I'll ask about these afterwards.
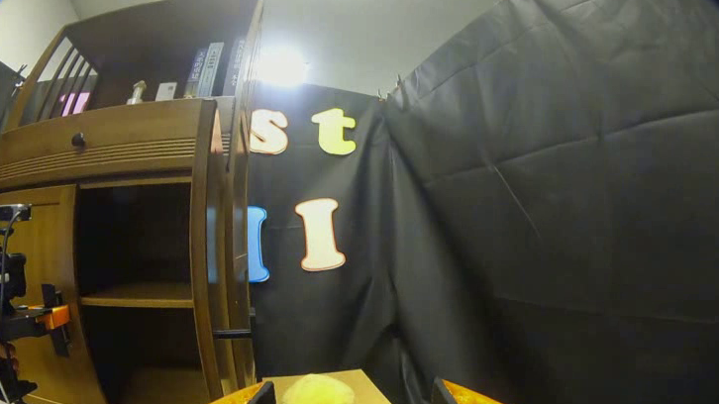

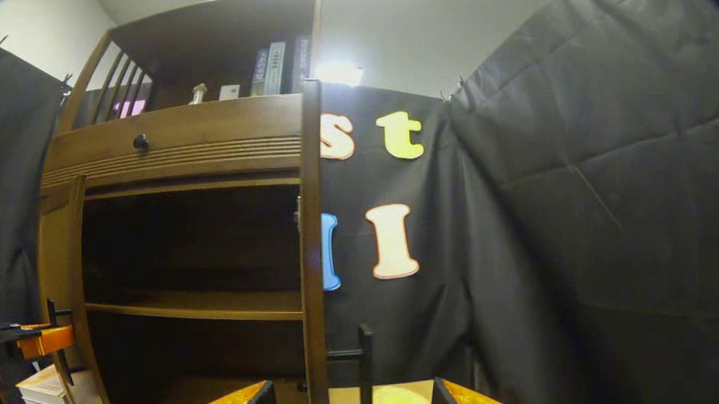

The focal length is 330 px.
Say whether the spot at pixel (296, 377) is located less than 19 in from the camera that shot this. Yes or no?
No
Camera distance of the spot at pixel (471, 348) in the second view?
40.7 in
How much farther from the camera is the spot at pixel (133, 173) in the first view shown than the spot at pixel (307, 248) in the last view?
10.0 in
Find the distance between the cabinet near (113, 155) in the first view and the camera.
16.5 in
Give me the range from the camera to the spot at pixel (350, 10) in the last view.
51.7 in
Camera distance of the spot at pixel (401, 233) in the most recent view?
50.8 in
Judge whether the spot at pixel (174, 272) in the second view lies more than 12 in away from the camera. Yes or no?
Yes
